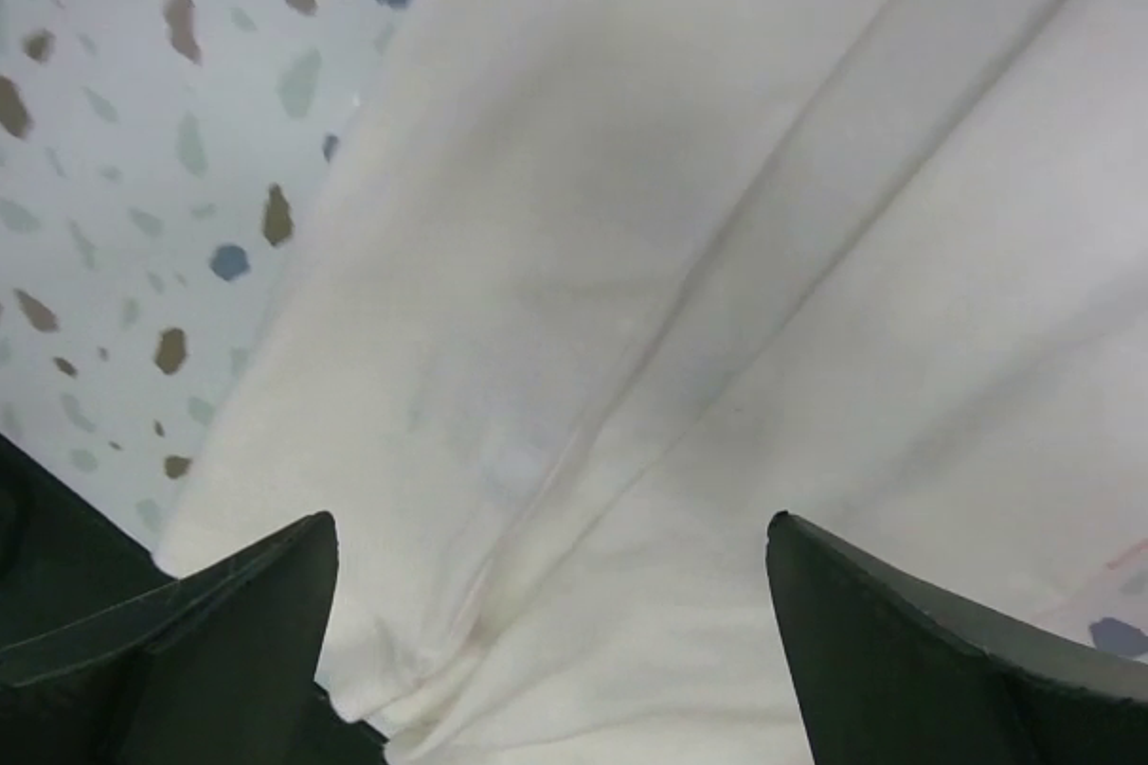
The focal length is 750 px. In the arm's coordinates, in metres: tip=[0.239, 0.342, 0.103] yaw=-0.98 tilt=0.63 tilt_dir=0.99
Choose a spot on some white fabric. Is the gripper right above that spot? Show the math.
White fabric: pixel (627, 300)
Going straight down, the gripper lands at: (632, 417)
Gap right in the picture ≈ -0.002 m
Gap up in the picture ≈ 0.036 m
Picture right, in the arm's axes = (cos(yaw), sin(yaw)) = (cos(-0.98), sin(-0.98)) = (0.557, -0.830)
Picture up, in the arm's axes = (-sin(yaw), cos(yaw)) = (0.830, 0.557)
Move = gap right × picture right + gap up × picture up = -0.002 × (0.557, -0.830) + 0.036 × (0.830, 0.557) = (0.029, 0.022) m
Goal = tip + move = (0.239, 0.342) + (0.029, 0.022) = (0.268, 0.364) m
Distance to move = √(0.029² + 0.022²) = 0.036 m
Lined up (within 0.02 m)? 0.036 ≥ 0.02, so no
